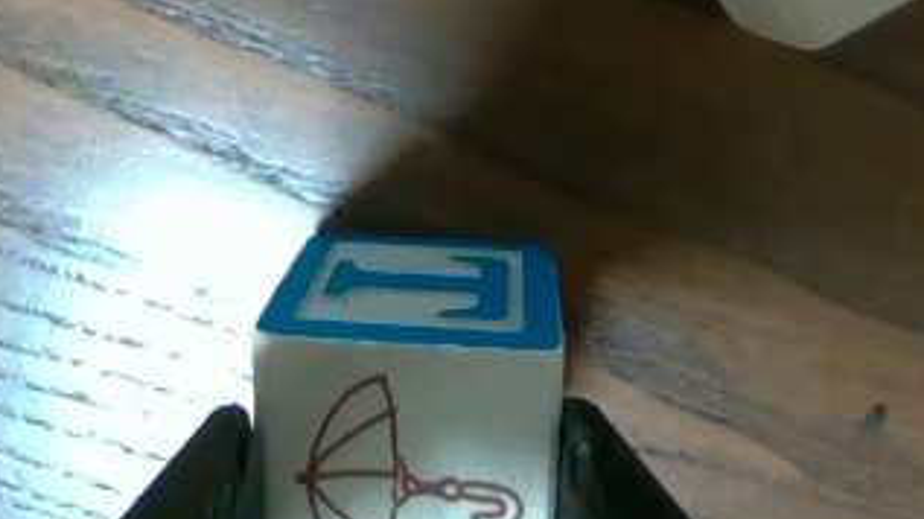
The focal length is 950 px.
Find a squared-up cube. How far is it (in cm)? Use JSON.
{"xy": [409, 330], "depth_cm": 9.1}
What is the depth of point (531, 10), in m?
0.11
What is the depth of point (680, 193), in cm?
11.2
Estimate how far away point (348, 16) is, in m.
0.11
